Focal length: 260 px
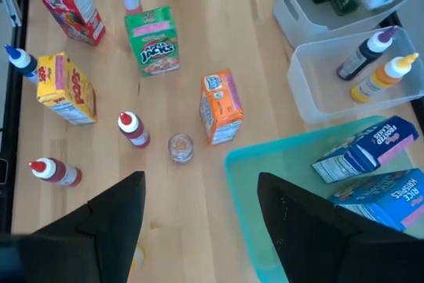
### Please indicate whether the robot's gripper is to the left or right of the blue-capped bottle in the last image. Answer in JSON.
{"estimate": "right"}

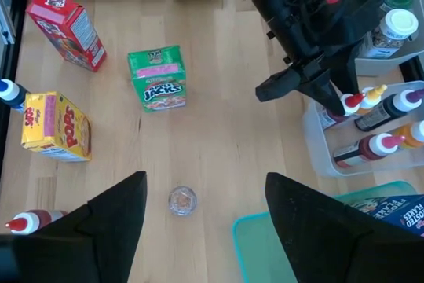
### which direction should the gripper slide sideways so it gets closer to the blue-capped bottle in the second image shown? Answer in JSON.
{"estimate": "left"}

